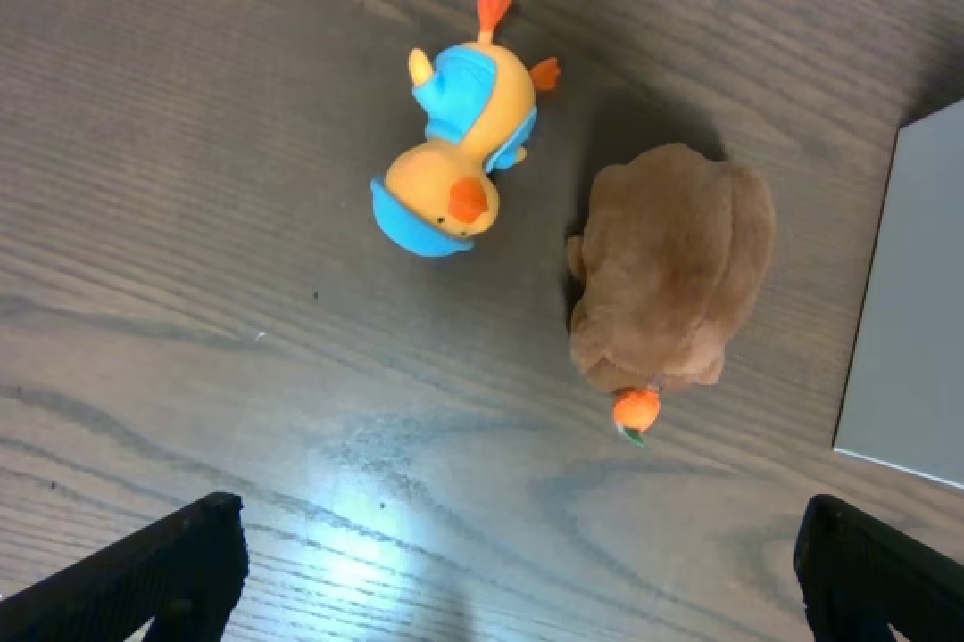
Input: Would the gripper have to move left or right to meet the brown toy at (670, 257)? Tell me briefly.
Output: Right, as far as I can tell.
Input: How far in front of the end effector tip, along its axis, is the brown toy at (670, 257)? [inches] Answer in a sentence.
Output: The brown toy at (670, 257) is 5.6 in ahead.
